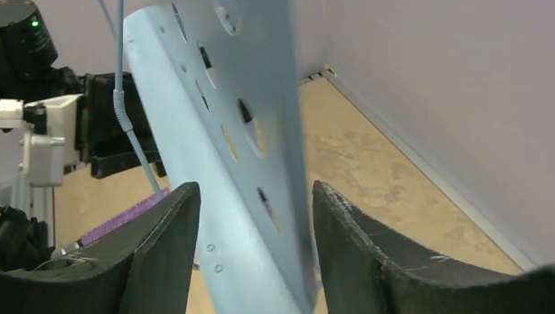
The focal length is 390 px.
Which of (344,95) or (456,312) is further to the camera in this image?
(344,95)

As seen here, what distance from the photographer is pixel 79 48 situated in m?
0.780

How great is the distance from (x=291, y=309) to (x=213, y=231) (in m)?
0.060

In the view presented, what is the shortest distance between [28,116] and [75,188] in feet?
2.034

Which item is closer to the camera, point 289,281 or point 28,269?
point 289,281

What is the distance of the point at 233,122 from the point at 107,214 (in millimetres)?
708

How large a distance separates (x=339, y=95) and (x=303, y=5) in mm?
234

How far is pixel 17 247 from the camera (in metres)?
0.637

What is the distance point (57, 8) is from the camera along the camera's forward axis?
2.354 ft

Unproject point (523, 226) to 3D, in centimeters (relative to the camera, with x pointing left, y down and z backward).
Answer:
(-38.8, 10.9, -64.0)

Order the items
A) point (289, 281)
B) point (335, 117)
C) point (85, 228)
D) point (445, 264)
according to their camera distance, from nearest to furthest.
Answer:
point (445, 264), point (289, 281), point (85, 228), point (335, 117)

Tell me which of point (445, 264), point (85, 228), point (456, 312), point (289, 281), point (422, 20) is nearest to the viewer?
point (456, 312)

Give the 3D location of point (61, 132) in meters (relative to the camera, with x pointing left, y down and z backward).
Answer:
(0.178, -0.020, -0.311)

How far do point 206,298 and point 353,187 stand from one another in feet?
1.110

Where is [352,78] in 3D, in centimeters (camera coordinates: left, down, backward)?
(-18.2, -19.3, -97.2)

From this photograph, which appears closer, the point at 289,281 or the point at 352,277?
the point at 352,277

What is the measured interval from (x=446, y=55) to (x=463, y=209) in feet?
0.890

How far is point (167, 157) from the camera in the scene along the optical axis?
0.865ft

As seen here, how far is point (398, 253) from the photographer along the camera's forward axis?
0.081 meters

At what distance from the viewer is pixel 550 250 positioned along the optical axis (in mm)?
607

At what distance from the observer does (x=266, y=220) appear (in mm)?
181

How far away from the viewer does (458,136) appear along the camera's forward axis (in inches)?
27.59

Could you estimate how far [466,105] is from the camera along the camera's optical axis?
65.5 cm
